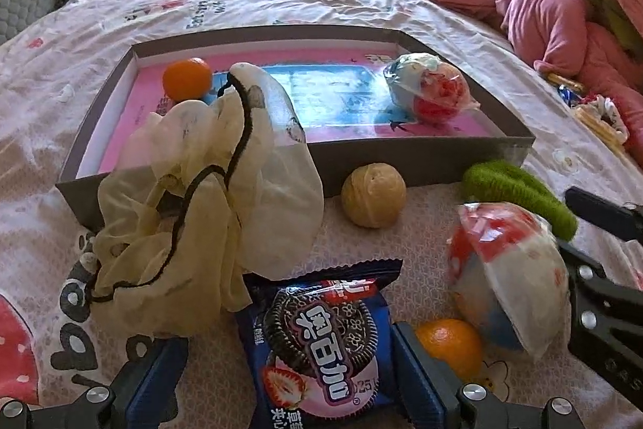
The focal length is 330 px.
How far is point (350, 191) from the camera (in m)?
0.15
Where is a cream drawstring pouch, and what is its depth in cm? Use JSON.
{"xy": [210, 218], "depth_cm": 9.0}
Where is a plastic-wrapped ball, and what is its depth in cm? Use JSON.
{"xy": [505, 276], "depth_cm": 9.5}
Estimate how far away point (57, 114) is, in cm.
21.9
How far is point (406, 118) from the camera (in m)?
0.22
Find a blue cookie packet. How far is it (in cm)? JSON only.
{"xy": [321, 349], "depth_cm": 10.1}
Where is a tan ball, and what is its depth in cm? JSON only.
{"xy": [373, 194], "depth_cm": 14.6}
